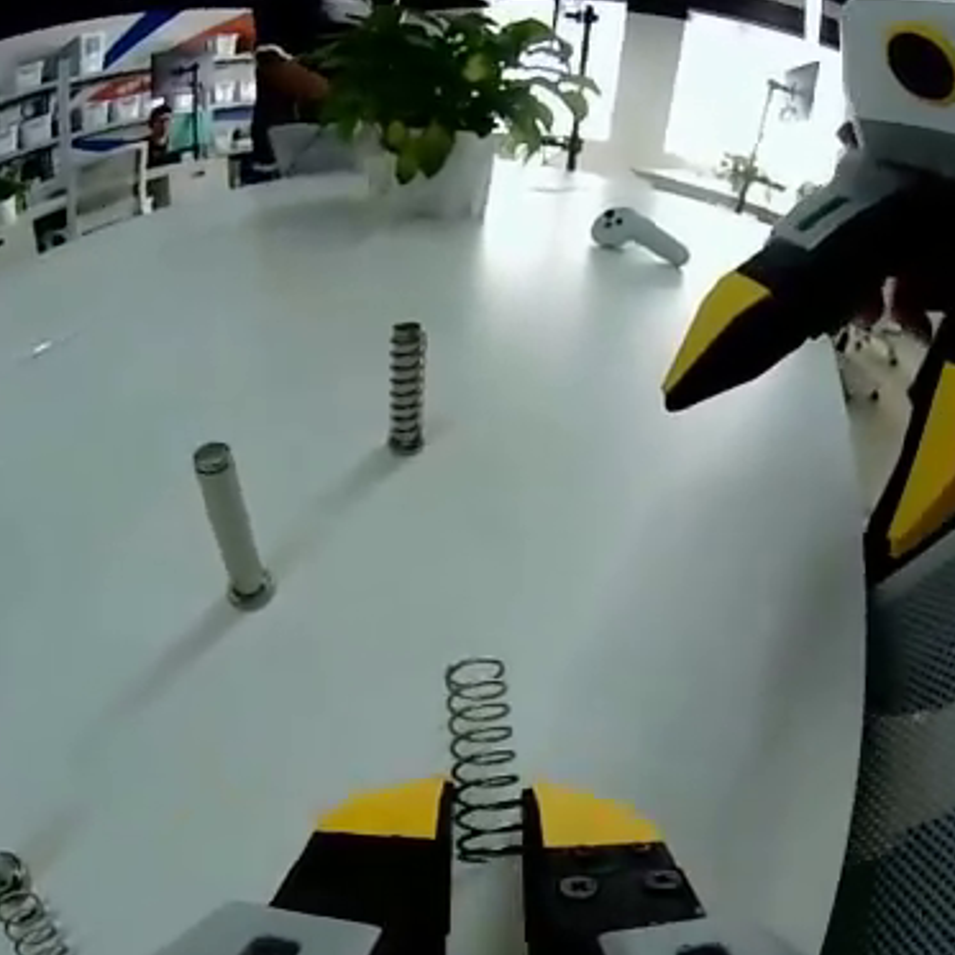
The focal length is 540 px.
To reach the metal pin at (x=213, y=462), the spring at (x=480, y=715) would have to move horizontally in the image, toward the left.
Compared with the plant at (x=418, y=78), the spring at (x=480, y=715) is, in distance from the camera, closer.
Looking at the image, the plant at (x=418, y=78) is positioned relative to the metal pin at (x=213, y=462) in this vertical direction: up.
